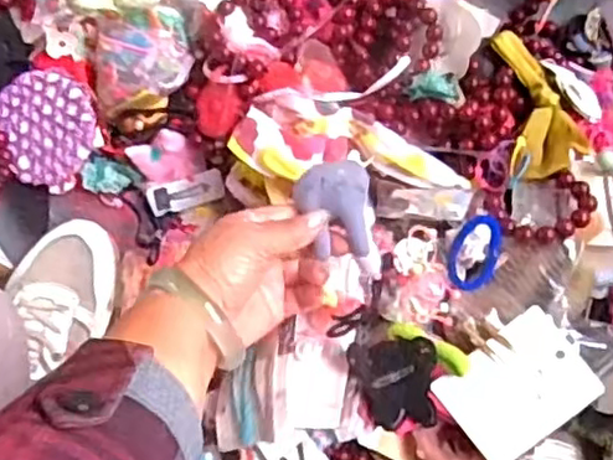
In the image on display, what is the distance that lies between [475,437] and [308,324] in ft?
0.501

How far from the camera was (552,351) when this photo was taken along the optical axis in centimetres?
57.6

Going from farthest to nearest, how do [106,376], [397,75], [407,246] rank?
[397,75] > [407,246] > [106,376]

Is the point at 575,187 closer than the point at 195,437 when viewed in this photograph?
No

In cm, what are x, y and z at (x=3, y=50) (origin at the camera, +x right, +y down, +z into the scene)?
(-27.0, -16.0, 69.2)

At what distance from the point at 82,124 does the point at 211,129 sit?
0.354 feet

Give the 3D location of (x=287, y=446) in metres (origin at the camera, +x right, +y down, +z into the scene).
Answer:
(-0.015, 0.168, 0.621)

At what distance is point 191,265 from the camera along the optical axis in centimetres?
46.6

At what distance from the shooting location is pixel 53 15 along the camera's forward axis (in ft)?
2.279

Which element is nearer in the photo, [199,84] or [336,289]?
[336,289]

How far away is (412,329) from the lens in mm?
588

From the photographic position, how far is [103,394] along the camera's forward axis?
13.87 inches

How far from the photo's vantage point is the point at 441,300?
0.605m

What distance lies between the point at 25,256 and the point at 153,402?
359mm

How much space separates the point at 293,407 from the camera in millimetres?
597

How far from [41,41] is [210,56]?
6.12 inches

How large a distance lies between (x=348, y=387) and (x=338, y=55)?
272mm

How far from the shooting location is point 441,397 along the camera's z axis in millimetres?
584

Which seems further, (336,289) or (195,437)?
(336,289)

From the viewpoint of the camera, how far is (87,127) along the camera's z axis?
0.661 m

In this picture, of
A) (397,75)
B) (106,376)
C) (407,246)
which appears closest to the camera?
(106,376)

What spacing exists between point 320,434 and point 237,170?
0.222 m

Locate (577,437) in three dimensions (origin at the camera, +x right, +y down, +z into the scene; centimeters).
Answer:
(21.8, 16.6, 63.7)
